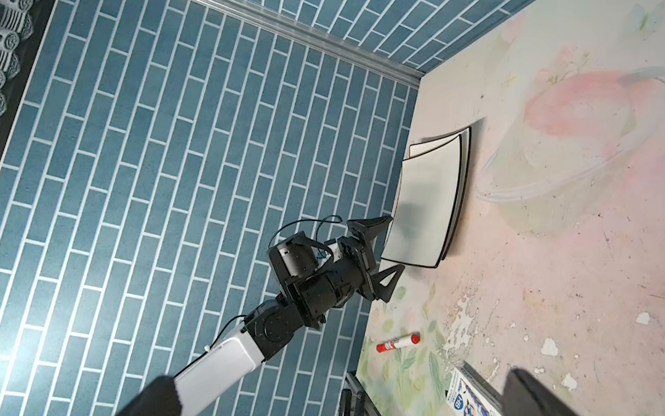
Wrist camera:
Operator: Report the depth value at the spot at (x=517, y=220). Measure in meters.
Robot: 0.468 m
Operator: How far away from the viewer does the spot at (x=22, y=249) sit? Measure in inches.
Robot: 28.0 in
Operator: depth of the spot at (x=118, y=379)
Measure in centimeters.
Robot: 76.2 cm
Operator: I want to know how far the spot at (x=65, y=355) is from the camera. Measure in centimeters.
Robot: 73.5 cm
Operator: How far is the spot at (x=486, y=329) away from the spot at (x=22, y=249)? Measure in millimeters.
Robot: 872 mm
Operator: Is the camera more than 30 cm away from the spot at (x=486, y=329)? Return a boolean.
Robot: True
